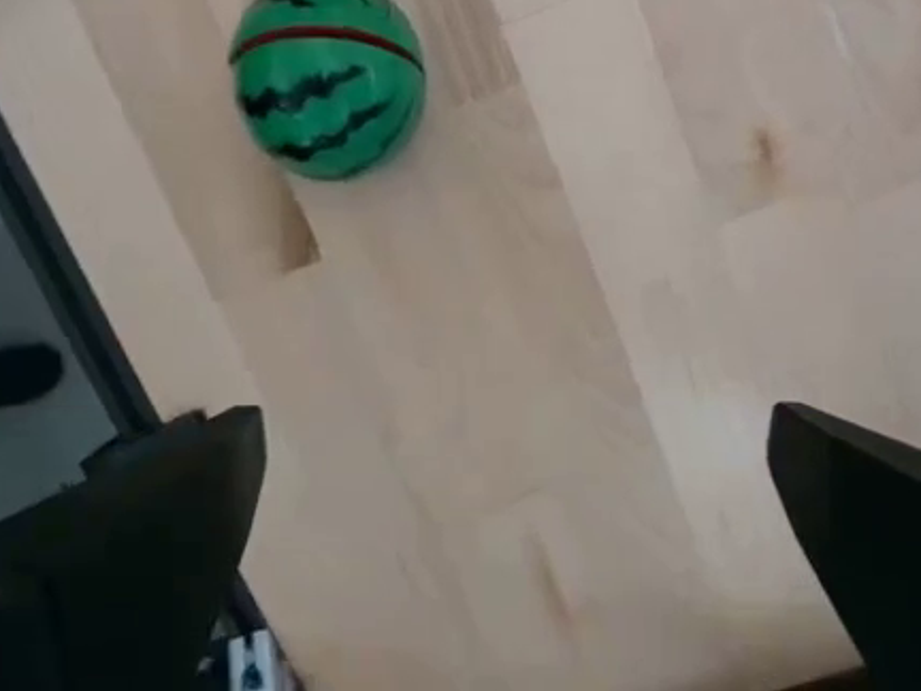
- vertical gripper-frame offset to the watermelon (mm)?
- up by 51 mm
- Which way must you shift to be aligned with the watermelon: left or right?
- left
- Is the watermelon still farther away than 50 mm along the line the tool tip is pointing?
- yep
